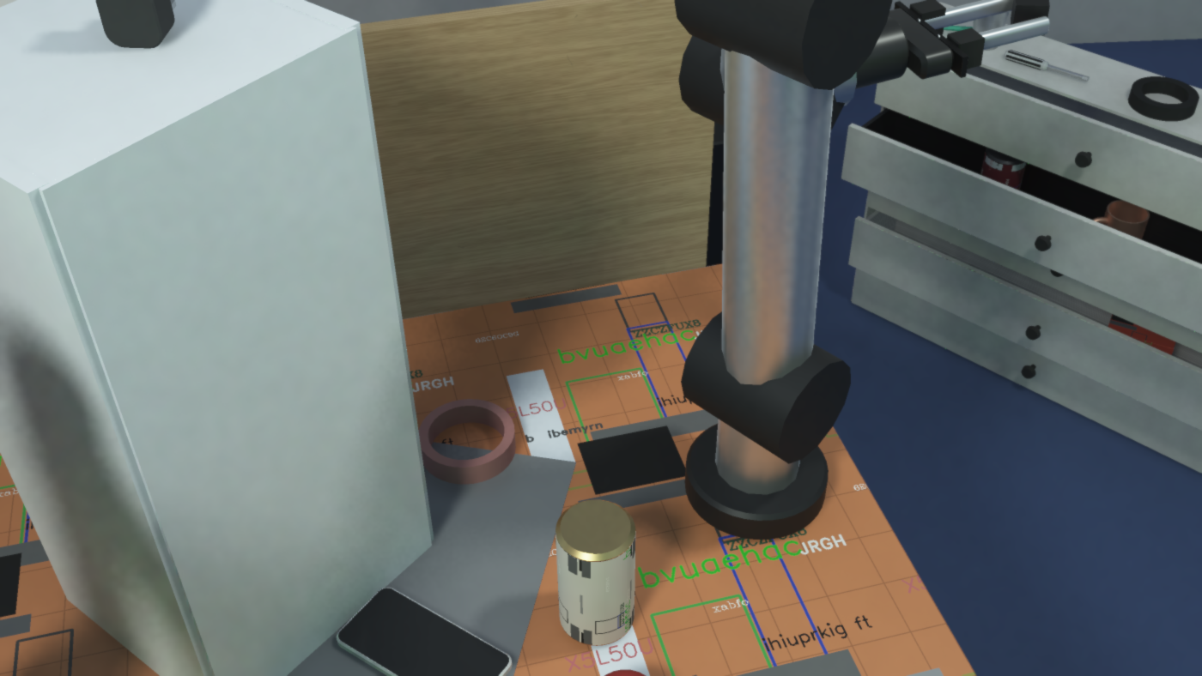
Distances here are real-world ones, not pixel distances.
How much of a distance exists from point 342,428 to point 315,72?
302 millimetres

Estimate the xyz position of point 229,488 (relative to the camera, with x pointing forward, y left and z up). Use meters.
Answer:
(0.921, 0.270, -0.109)

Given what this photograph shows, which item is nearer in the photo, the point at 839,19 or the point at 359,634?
the point at 839,19

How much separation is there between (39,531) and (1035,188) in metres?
1.858

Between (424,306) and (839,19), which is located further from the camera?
(424,306)

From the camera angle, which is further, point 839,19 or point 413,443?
point 413,443

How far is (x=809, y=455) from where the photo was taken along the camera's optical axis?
122.0 cm

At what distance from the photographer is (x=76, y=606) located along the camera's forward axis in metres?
1.130

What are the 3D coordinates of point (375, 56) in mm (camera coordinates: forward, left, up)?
(1368, 243, 304)

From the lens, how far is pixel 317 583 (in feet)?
3.473

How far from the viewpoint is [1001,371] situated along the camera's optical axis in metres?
2.561

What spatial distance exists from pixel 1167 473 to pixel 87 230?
2150 mm

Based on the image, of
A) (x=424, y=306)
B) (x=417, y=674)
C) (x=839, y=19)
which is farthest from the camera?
(x=424, y=306)

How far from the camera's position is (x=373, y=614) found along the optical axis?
1114 millimetres

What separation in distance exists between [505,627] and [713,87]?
506 millimetres

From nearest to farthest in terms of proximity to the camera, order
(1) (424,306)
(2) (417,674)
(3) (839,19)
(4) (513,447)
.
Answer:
(3) (839,19) < (2) (417,674) < (4) (513,447) < (1) (424,306)

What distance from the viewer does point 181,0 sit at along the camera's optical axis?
2.857 ft

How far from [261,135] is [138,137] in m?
0.090

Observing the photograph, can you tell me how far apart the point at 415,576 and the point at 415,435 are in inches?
5.79

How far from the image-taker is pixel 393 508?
110.6 cm

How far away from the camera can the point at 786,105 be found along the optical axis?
893mm

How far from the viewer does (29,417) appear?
2.999ft

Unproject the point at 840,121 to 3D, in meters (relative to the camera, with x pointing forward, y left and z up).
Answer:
(3.324, -0.629, 0.568)
